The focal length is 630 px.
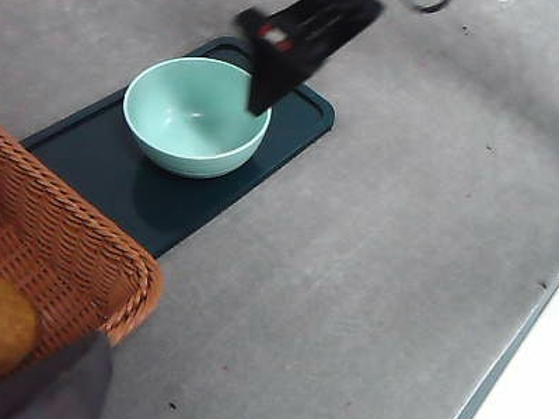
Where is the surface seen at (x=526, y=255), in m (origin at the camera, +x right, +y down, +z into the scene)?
(0.222, 0.042, 0.555)

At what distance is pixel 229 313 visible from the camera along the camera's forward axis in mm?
496

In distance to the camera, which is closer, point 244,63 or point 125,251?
point 125,251

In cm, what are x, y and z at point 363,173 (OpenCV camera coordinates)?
(7.9, -3.4, 59.5)

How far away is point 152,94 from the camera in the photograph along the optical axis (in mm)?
574

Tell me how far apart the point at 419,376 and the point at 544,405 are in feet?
0.33

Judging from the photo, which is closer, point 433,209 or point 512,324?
point 512,324

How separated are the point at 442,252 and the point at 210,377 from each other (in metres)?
0.22

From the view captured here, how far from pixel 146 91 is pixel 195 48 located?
0.14 m

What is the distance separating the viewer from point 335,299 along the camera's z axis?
1.674 ft

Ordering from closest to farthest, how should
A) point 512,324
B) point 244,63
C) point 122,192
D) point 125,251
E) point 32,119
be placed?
1. point 125,251
2. point 512,324
3. point 122,192
4. point 32,119
5. point 244,63

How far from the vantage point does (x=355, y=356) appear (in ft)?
1.58

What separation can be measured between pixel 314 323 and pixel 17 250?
22.9 cm

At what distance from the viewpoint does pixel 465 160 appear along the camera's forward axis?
619 millimetres

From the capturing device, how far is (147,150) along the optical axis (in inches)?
20.97

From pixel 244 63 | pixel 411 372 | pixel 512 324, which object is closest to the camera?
pixel 411 372

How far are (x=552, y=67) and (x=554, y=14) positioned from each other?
11.4cm

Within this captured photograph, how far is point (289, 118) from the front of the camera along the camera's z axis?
626 millimetres

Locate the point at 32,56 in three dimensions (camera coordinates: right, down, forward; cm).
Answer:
(-23.7, -14.8, 64.5)

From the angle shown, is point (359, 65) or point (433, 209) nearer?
point (433, 209)

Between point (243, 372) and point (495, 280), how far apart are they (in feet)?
0.75

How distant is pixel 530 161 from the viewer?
24.68 inches

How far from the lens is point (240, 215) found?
554 millimetres
